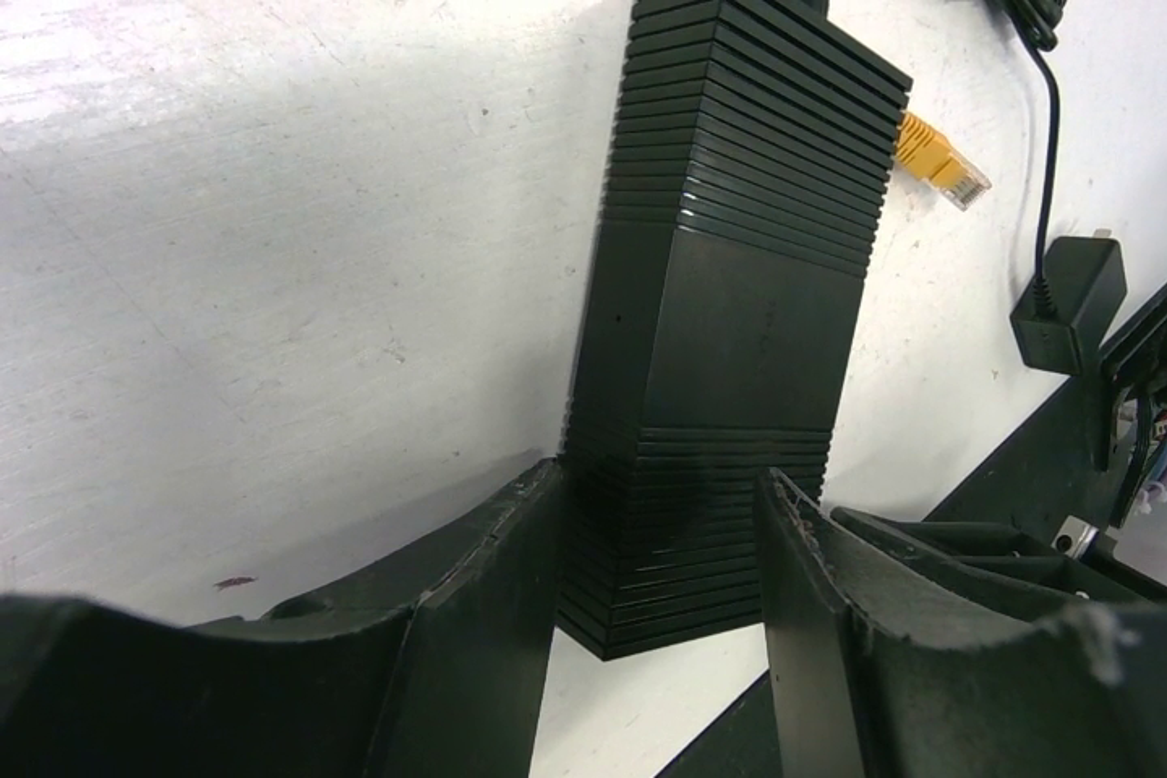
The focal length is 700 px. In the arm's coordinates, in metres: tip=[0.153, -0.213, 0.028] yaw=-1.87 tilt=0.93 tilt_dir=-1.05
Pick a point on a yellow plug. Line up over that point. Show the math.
Yellow plug: pixel (927, 154)
Going straight down, the gripper lands at: (659, 477)
Offset right in the picture ≈ 0.109 m
Offset up in the picture ≈ 0.072 m
Picture right, in the arm's axes = (cos(yaw), sin(yaw)) = (cos(-1.87), sin(-1.87)) = (-0.295, -0.956)
Picture up, in the arm's axes = (-sin(yaw), cos(yaw)) = (0.956, -0.295)
Move = offset right × picture right + offset up × picture up = 0.109 × (-0.295, -0.956) + 0.072 × (0.956, -0.295) = (0.037, -0.125) m
Target = tip + move = (0.153, -0.213) + (0.037, -0.125) = (0.190, -0.338) m
Distance to move = √(0.037² + (-0.125)²) = 0.130 m
Lined up already (within 0.02 m)? 0.130 ≥ 0.02, so no
